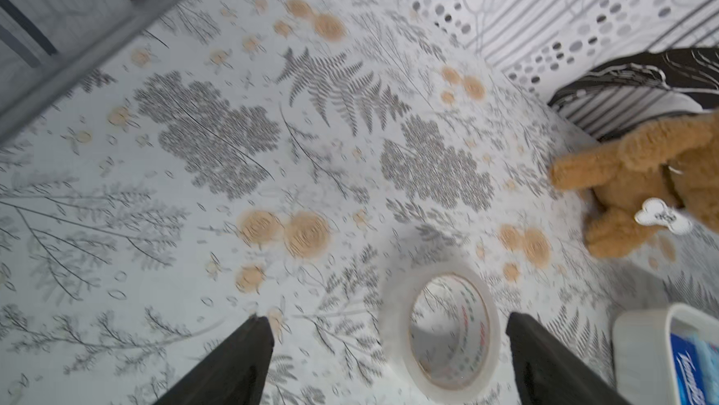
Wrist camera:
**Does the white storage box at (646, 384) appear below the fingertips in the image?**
yes

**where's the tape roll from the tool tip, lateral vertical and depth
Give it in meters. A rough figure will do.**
0.05 to the right, 0.16 down and 0.11 forward

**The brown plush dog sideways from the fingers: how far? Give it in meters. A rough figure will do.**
0.31 to the right

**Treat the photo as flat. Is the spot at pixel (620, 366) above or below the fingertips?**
below

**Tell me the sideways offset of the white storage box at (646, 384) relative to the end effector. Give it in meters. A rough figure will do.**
0.27 to the right

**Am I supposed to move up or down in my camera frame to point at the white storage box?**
down

